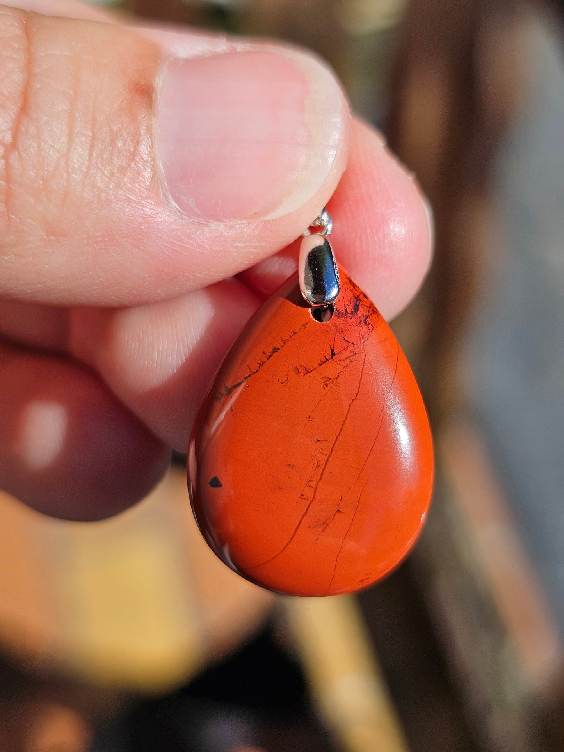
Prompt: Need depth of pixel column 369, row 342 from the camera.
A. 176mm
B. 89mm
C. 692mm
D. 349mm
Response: B

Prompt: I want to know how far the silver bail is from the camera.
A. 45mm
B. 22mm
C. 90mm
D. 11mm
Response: C

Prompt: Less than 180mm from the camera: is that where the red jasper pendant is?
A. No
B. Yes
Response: B

